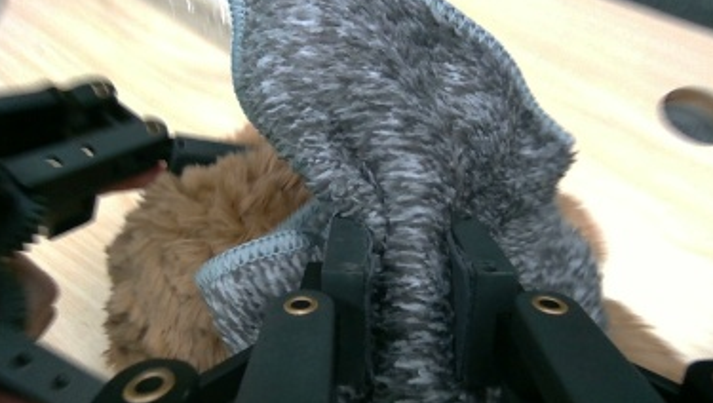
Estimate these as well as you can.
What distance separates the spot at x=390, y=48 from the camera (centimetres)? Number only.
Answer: 9.8
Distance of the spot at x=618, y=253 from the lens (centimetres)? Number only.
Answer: 23.8
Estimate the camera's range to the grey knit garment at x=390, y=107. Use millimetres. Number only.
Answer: 92
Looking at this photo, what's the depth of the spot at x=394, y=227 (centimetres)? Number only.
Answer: 8.9
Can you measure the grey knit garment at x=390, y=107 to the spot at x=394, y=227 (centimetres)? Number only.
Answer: 2.7
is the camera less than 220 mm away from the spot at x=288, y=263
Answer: Yes.
